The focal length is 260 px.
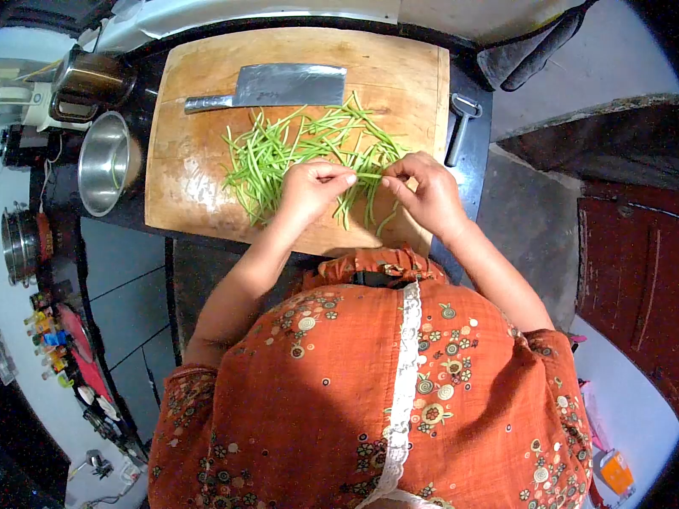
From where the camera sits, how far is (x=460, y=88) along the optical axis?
1.371 feet

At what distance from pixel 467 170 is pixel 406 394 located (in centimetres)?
44.4

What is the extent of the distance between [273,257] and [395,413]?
22.2 cm

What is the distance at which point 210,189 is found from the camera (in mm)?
482

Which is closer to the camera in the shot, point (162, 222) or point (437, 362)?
point (437, 362)

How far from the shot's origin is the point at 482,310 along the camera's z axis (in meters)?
0.214

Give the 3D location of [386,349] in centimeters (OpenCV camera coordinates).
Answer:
(3.8, 7.5, 19.6)

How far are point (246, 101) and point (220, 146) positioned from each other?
10.7cm

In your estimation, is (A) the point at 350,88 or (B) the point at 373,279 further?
(A) the point at 350,88

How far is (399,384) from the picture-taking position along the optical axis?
0.173 m

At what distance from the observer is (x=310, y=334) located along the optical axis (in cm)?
21.0

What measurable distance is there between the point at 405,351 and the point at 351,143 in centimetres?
36.7

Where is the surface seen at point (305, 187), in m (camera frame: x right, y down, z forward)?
(-0.039, -0.080, 0.301)

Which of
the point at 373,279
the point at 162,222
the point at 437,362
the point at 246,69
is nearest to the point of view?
the point at 437,362

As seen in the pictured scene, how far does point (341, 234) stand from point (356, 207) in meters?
0.059

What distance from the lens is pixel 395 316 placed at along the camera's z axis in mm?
219

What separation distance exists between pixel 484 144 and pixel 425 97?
0.157 meters

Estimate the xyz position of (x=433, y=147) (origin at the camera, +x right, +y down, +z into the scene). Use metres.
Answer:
(0.173, -0.194, 0.425)

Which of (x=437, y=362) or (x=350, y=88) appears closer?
(x=437, y=362)

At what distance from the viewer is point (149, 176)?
0.483 metres

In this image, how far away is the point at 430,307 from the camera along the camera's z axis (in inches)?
8.62

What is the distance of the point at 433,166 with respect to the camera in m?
0.280

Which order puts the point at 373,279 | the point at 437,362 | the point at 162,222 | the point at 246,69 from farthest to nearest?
the point at 162,222, the point at 246,69, the point at 373,279, the point at 437,362
